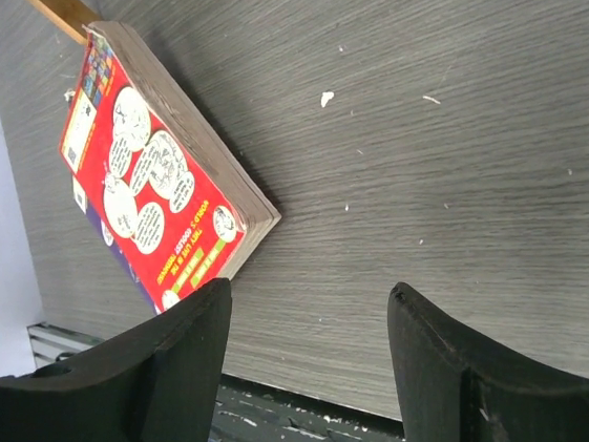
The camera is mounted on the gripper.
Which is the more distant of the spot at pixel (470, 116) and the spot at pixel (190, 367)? the spot at pixel (470, 116)
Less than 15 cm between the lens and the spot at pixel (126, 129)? no
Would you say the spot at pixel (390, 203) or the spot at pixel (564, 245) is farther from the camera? the spot at pixel (390, 203)
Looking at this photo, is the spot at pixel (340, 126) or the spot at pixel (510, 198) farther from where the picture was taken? the spot at pixel (340, 126)
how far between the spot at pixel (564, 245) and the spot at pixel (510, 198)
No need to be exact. 3 cm
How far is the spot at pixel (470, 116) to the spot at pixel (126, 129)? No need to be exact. 24 cm
